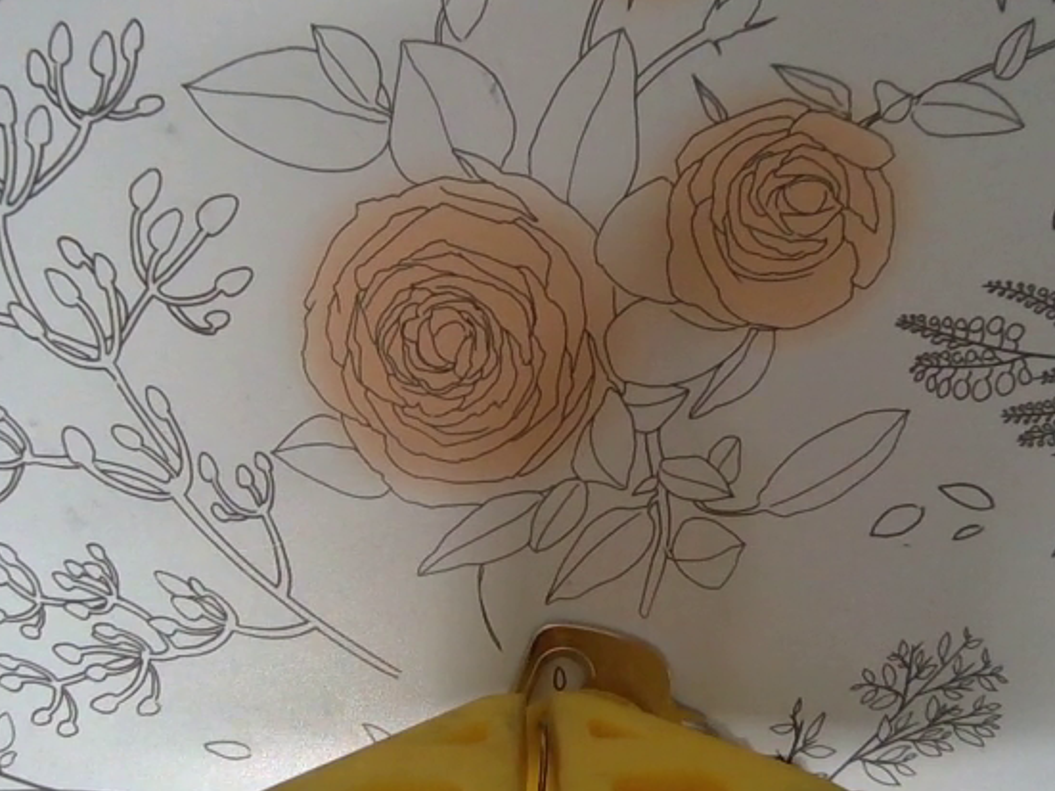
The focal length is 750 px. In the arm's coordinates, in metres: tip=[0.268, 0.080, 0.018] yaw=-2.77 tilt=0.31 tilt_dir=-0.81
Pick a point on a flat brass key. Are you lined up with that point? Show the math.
Flat brass key: at (594, 654)
Where the gripper would land: (543, 696)
Error right in the image ≈ 0.007 m
Error up in the image ≈ 0.006 m
Image right, in the arm's axes = (cos(yaw), sin(yaw)) = (cos(-2.77), sin(-2.77)) = (-0.932, -0.363)
Image up, in the arm's axes = (-sin(yaw), cos(yaw)) = (0.363, -0.932)
Move = error right * image right + error up * image up = 0.007 * (-0.932, -0.363) + 0.006 * (0.363, -0.932) = (-0.004, -0.008) m
New position = tip + move = (0.268, 0.080) + (-0.004, -0.008) = (0.264, 0.072) m
Distance to move = sqrt((-0.004)^2 + (-0.008)^2) = 0.009 m
Lined up (within 0.02 m)? 0.009 < 0.02, so yes
